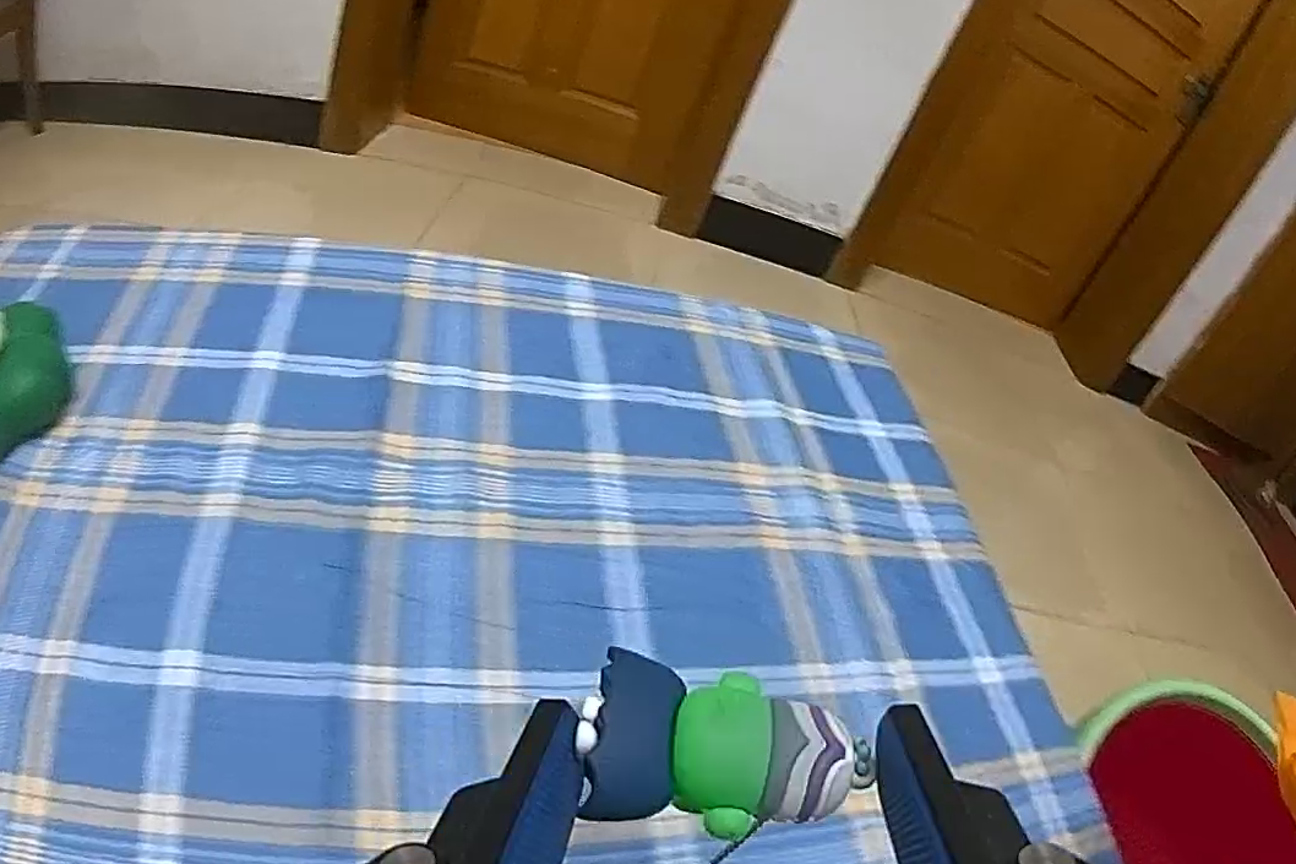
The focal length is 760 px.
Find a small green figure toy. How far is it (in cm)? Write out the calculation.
Location: (744, 757)
Opposite edges: (703, 820), (748, 675)
Apparent span = √((748 − 703)² + (820 − 675)²) = 152 px
True span ≈ 2.5 cm
Distance from the camera = focal length × true span ÷ apparent span = 760 × 2.5 ÷ 152 = 12.5 cm
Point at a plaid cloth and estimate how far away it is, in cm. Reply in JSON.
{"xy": [342, 504], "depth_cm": 24.5}
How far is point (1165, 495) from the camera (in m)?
1.848
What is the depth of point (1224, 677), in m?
1.400
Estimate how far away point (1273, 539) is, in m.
2.042
